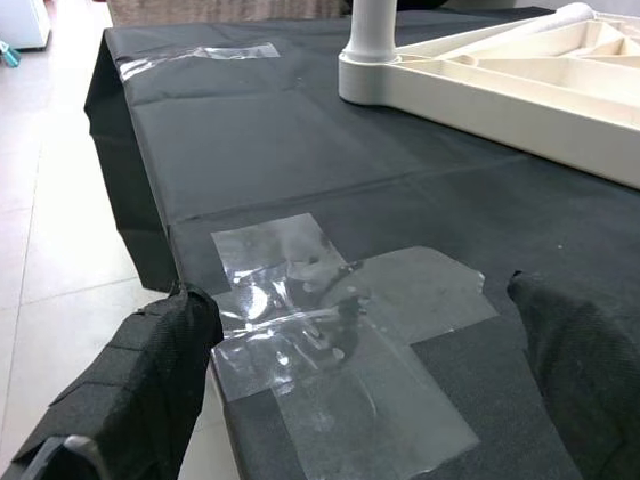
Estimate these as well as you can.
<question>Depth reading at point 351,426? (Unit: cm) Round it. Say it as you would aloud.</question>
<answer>Fifteen centimetres</answer>
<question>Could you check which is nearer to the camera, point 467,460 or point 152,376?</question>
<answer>Point 152,376</answer>
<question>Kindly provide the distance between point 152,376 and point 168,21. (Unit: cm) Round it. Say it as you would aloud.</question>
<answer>One hundred eighteen centimetres</answer>
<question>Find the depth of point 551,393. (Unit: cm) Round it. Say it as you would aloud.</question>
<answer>Eight centimetres</answer>
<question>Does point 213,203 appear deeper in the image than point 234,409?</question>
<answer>Yes</answer>
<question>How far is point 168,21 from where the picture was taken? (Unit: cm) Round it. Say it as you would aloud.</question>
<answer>One hundred eight centimetres</answer>
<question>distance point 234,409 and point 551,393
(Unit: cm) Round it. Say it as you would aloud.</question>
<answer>Eleven centimetres</answer>
